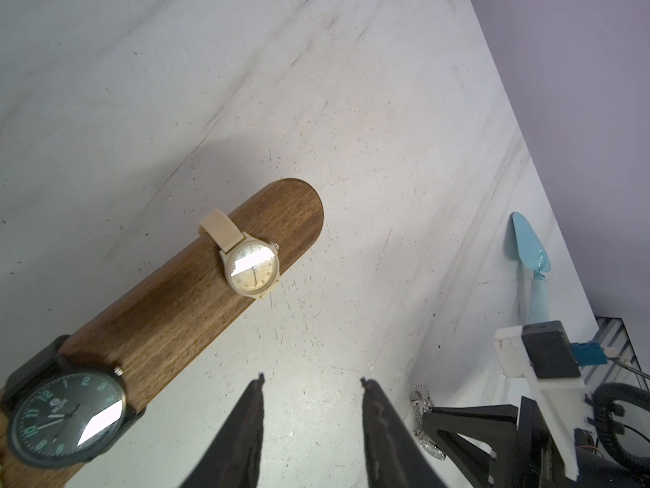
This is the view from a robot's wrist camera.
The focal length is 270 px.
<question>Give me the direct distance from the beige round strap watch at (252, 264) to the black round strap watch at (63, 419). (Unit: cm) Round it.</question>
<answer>10</answer>
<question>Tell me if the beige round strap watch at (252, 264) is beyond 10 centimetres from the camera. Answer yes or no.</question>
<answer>Yes</answer>
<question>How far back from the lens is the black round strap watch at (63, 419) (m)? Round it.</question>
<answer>0.12</answer>
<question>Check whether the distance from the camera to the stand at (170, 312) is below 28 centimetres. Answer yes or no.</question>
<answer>Yes</answer>
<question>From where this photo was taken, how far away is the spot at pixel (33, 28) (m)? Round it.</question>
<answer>0.20</answer>
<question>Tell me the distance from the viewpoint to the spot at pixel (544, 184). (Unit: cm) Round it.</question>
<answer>52</answer>
